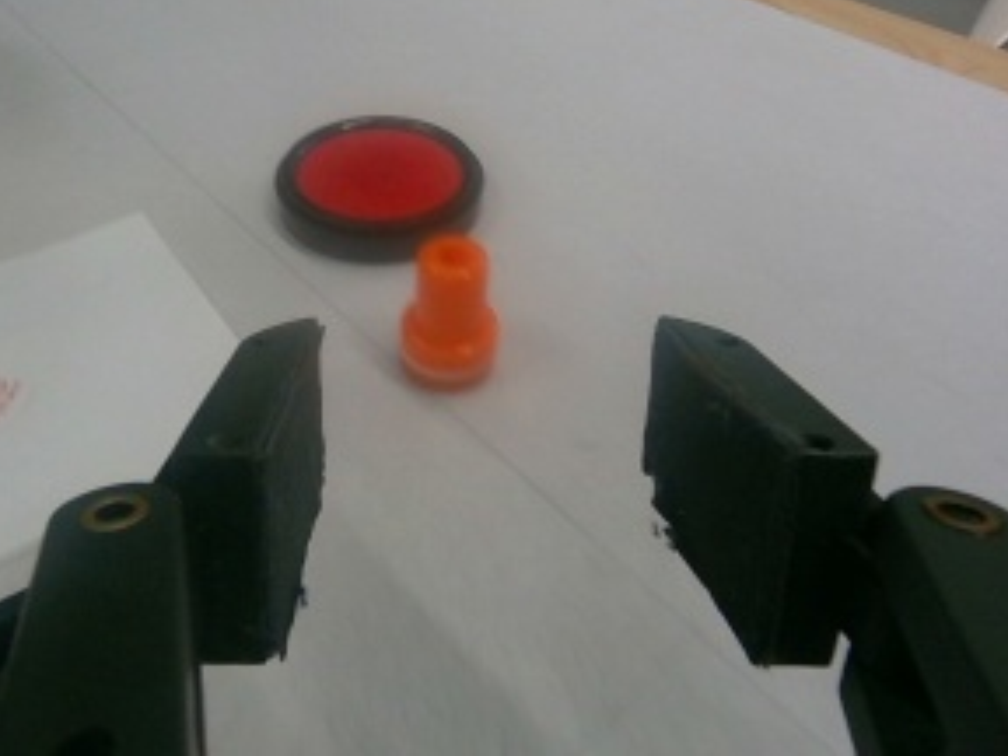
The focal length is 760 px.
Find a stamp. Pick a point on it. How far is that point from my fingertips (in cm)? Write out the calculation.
Where the fingertips would meet: pixel (478, 393), depth ≈ 11.2 cm
Stamp: pixel (449, 309), depth ≈ 18.5 cm
Forward = object depth − fingertip depth = 18.5 − 11.2 = 7.3 cm
Right of the fingertips ≈ -0.1 cm
Down from the fingertips ≈ -1.5 cm
Distance = √(forward² + right² + down²) = √(7.3² + (-0.1)² + (-1.5)²) = 7.5 cm
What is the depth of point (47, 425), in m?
0.193
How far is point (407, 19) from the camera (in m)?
0.365
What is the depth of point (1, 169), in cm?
27.4
